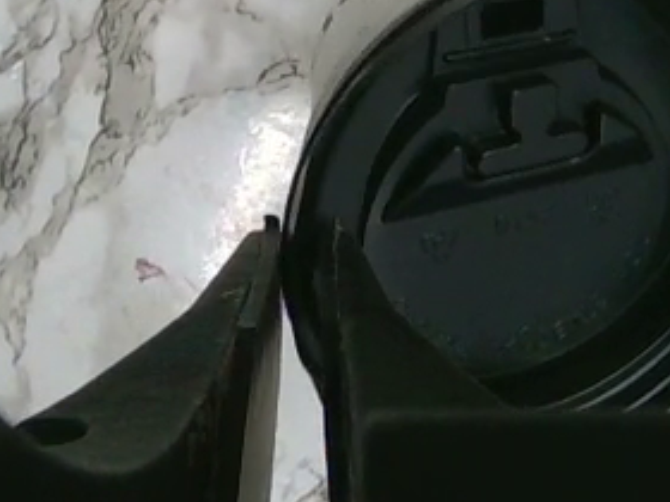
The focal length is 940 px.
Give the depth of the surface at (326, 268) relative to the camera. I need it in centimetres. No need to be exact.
13
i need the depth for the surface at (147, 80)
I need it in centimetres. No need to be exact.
26
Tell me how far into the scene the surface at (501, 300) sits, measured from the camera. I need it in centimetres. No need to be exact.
17
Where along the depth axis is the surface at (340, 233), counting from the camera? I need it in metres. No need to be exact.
0.14
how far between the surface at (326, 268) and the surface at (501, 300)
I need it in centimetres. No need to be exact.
5
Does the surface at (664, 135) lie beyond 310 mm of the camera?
no
